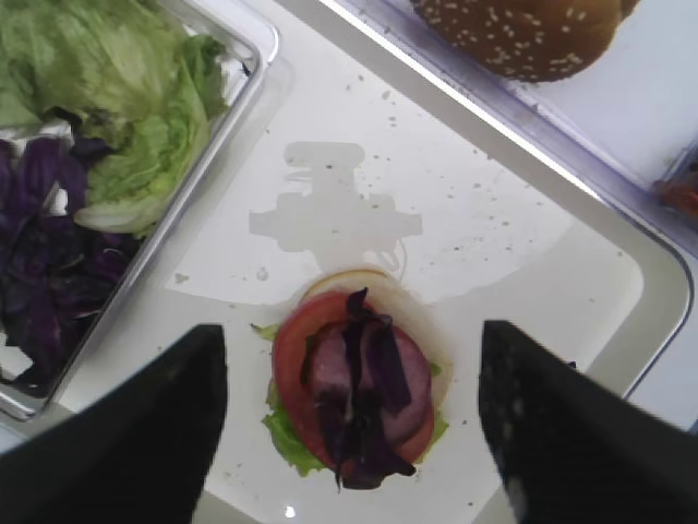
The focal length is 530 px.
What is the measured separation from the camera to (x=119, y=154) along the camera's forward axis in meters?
0.255

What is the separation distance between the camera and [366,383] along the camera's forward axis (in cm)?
23.5

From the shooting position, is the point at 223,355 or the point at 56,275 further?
the point at 56,275

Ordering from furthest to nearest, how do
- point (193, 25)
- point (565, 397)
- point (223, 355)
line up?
point (193, 25) > point (223, 355) > point (565, 397)

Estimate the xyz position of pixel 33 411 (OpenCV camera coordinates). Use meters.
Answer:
(-0.138, 0.076, 0.235)

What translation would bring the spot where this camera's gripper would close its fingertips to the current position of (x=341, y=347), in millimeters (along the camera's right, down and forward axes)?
(-5, 22, 118)

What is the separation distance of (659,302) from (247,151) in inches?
8.70

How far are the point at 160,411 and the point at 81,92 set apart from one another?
210 millimetres

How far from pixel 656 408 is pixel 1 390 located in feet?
1.059

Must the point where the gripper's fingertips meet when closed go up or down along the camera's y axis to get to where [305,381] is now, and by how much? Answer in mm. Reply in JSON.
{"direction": "down", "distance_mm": 39}

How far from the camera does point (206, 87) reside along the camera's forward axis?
239 millimetres

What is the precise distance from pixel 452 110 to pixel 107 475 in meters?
0.227

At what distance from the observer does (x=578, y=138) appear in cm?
26.7

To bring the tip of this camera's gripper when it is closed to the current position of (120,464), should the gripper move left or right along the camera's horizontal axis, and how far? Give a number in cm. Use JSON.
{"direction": "left", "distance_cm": 3.1}

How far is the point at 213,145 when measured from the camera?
229 mm

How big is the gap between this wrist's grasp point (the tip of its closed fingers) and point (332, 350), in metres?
0.122

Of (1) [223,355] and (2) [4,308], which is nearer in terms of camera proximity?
(1) [223,355]

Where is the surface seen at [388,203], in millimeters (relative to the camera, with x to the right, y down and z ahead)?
(20, -17, 270)

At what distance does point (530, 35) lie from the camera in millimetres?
190

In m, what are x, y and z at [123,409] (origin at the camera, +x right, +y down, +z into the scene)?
(-0.034, 0.026, 0.081)

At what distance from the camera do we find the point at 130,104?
0.250 meters

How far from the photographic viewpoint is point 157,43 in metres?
0.239

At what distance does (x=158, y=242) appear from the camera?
0.737 feet

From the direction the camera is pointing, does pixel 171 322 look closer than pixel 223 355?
No

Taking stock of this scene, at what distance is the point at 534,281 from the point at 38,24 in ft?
0.861

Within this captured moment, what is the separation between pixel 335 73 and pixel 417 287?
11.5 centimetres

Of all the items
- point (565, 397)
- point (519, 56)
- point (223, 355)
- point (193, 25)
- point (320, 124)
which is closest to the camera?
point (565, 397)
